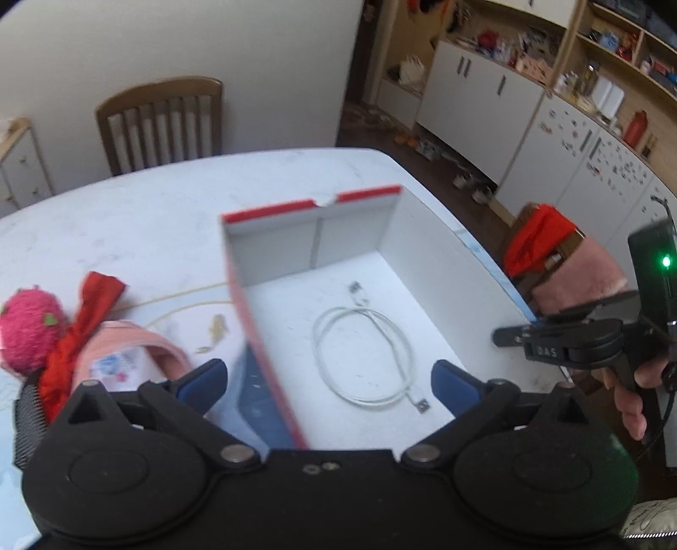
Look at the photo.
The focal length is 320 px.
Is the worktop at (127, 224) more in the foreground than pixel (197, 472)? no
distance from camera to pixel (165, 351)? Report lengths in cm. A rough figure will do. Maybe 22 cm.
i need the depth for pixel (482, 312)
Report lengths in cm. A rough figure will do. 27 cm, roughly.
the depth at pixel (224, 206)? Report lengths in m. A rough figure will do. It's 0.40 m away.
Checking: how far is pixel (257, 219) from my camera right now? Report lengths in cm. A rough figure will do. Looks like 26 cm.
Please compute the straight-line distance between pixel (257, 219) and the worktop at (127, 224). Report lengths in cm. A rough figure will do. Close to 24 cm.
